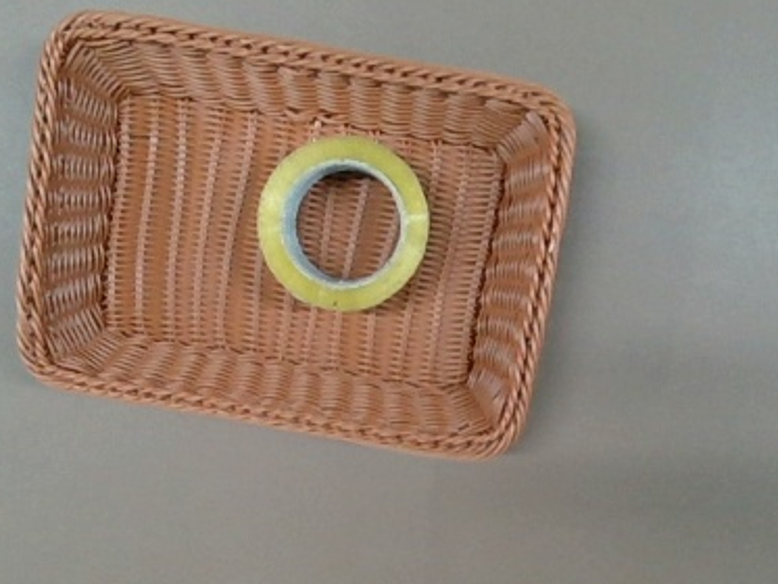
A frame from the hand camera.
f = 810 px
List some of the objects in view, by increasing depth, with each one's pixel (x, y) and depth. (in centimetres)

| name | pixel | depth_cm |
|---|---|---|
| yellow tape roll | [286, 186] | 52.4 |
| brown wicker basket | [157, 140] | 57.2 |

